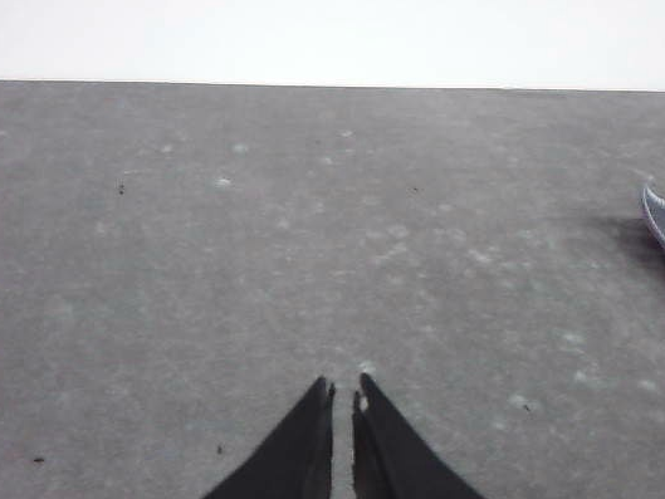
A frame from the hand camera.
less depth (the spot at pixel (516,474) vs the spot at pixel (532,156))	The spot at pixel (516,474).
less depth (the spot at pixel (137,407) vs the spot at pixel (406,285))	The spot at pixel (137,407).
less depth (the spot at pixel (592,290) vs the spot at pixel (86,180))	The spot at pixel (592,290).
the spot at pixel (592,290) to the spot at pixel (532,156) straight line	9.2 inches.
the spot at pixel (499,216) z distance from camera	17.9 inches.
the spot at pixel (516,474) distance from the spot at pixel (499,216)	9.7 inches.
